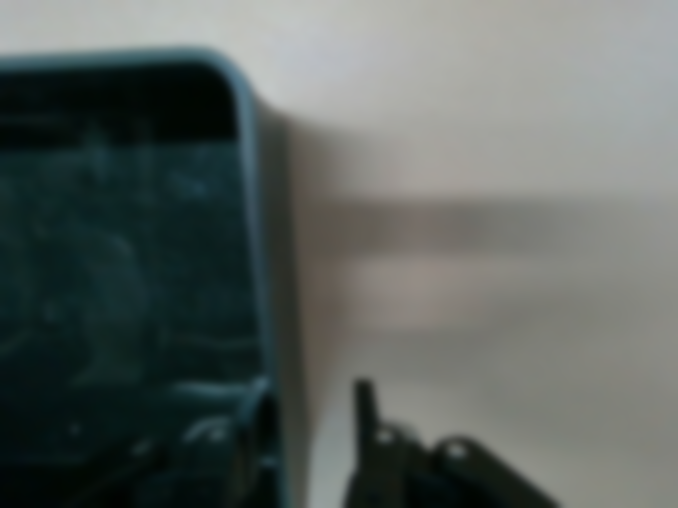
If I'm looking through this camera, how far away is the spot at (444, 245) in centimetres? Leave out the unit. 21.7
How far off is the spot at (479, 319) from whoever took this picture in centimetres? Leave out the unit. 22.7
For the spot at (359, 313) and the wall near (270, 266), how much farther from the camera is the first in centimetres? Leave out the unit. 9.7
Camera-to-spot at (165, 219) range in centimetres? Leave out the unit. 21.8
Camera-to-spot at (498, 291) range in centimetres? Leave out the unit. 22.3
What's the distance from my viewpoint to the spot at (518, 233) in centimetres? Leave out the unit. 21.3
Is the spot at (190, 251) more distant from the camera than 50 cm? No.
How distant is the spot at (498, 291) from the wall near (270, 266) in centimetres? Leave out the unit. 14.1
